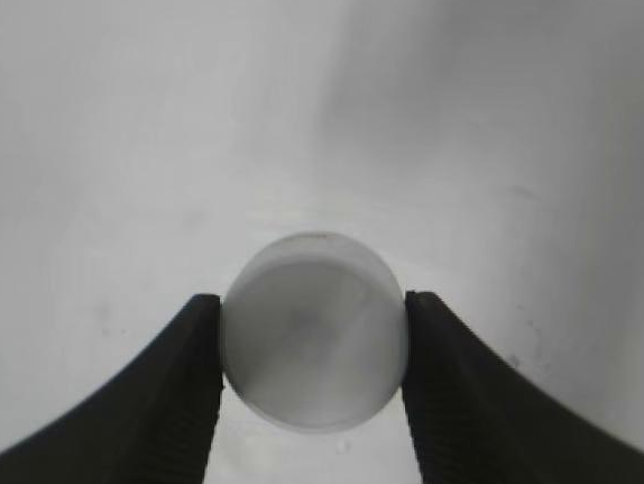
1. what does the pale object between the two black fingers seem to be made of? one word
plastic
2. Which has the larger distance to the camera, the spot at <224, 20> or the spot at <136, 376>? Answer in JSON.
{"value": "spot at <224, 20>"}
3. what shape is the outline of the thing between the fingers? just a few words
round, like a circle
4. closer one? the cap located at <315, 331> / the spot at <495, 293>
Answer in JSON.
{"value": "cap located at <315, 331>"}
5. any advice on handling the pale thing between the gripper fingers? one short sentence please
grip it evenly from both sides so it doesn't slip out.
